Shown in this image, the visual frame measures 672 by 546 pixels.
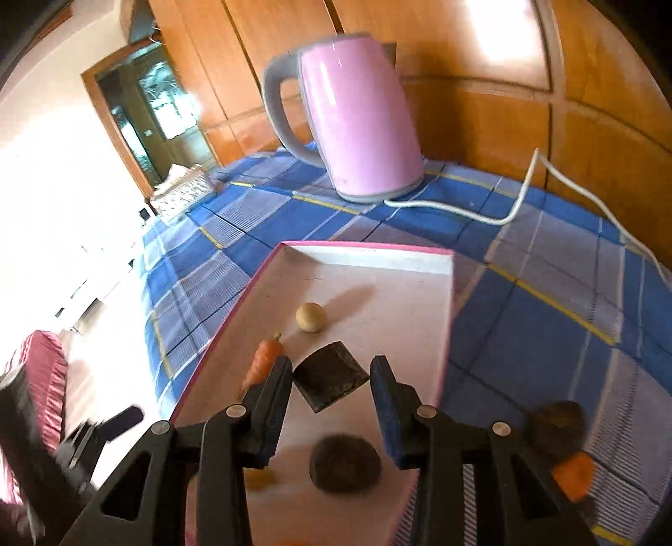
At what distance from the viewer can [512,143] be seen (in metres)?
0.28

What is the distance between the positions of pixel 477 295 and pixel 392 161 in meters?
0.20

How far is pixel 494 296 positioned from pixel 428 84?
37.0 centimetres

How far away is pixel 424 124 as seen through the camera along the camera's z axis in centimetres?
37.4

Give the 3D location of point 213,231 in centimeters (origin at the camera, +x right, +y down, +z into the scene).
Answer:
(-23.0, -12.3, 46.4)

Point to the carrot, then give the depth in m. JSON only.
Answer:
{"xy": [263, 362], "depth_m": 0.202}

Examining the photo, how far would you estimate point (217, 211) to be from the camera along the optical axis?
21.16 inches

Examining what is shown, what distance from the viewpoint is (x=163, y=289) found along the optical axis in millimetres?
375

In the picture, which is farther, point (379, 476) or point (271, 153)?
point (271, 153)

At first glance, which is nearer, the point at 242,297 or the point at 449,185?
the point at 242,297

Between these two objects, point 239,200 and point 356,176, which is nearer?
point 356,176

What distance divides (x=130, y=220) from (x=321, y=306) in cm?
272.5

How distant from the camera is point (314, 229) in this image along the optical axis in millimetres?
346

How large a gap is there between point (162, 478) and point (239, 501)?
0.02 meters

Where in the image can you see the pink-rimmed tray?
(445, 294)

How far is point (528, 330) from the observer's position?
0.17 metres

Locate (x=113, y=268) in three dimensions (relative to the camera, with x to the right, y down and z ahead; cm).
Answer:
(-223.8, -26.2, 195.7)

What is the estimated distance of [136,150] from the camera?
2713 mm

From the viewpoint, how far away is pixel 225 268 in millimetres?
353
